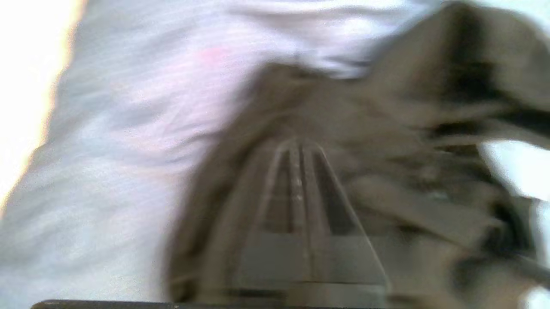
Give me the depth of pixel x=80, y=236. It's about 26.1 cm away.
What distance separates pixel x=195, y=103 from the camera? About 30.9 cm.
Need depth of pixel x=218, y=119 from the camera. I'd say 31.7 cm.
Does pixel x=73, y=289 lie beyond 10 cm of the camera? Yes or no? yes
